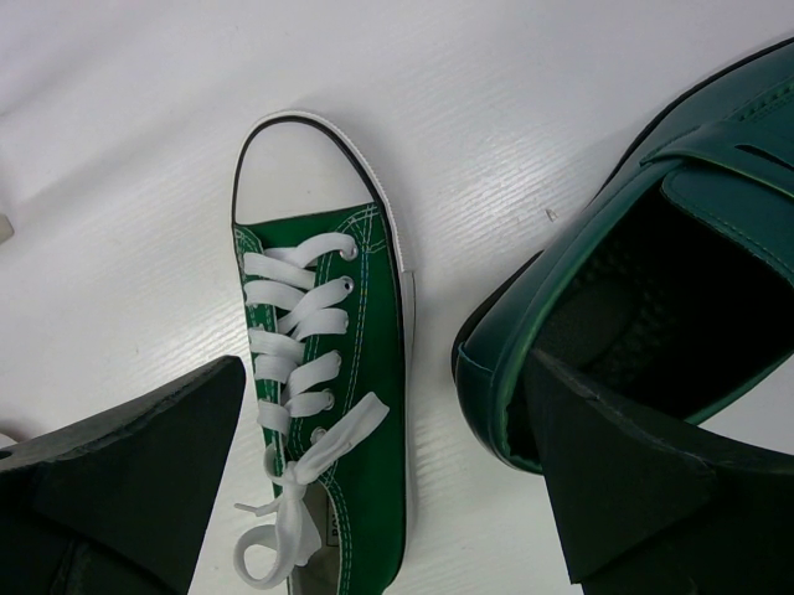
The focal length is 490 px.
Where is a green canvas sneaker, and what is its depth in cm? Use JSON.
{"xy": [326, 278], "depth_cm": 22.6}
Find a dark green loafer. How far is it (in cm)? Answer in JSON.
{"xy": [660, 296], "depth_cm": 22.4}
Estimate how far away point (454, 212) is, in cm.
26.6
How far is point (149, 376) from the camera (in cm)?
29.6
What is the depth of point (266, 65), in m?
0.274
